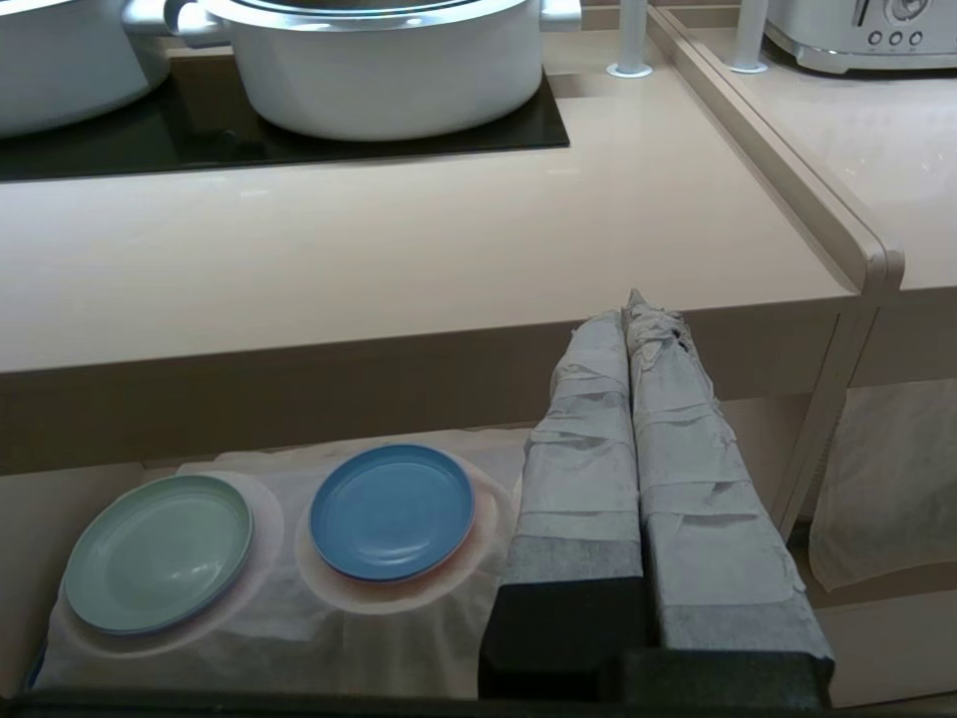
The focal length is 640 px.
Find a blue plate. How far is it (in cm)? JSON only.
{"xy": [391, 515], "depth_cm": 77.4}
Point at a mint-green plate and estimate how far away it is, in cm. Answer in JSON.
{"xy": [159, 549], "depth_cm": 74.1}
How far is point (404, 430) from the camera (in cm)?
45.3
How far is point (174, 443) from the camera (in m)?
0.43
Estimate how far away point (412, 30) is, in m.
0.54
